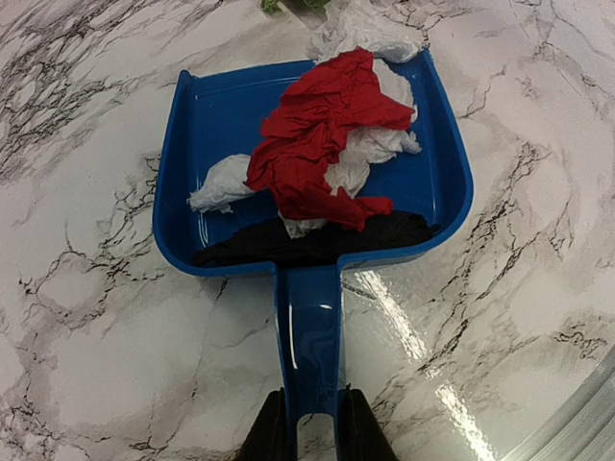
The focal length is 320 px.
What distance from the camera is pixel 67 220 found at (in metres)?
0.146

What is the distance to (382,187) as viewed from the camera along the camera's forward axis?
12.7cm

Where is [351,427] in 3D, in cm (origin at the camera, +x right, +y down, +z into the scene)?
(0.9, 4.6, 6.9)

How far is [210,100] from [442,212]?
0.119 meters

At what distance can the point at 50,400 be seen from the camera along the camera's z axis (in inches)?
5.17

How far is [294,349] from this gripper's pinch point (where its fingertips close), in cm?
2.1

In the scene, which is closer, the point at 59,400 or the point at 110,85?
the point at 59,400

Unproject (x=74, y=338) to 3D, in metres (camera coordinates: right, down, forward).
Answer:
(-0.128, 0.054, 0.136)

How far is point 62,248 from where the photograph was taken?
144 millimetres

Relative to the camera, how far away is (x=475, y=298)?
0.129m

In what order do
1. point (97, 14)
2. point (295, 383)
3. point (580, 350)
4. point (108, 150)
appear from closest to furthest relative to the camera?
1. point (295, 383)
2. point (580, 350)
3. point (108, 150)
4. point (97, 14)

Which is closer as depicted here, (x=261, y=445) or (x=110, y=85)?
(x=261, y=445)

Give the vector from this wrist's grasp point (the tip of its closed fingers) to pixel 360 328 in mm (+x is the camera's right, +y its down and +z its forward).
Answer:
(19, -15, 37)

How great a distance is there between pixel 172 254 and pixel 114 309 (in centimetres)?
6.7

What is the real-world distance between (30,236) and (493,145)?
266 millimetres

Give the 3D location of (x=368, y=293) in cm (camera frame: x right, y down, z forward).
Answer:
(2.3, 2.3, 13.2)

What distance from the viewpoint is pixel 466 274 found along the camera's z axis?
0.131m

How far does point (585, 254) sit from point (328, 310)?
0.465 ft

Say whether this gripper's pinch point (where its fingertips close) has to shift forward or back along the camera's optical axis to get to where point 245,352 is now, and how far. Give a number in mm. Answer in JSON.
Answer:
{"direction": "forward", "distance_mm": 38}

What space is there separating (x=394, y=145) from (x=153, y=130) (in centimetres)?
12.1

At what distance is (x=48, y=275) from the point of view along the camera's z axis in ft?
0.466

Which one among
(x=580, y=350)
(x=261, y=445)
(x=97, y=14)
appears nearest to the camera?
(x=261, y=445)

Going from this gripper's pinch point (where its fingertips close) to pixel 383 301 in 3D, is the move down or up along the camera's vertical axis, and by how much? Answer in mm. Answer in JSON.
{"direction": "up", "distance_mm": 26}

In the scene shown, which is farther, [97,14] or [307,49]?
[97,14]

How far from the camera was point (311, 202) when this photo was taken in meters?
0.098

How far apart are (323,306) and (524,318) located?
10.1 centimetres

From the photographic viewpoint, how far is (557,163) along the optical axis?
13.5 centimetres
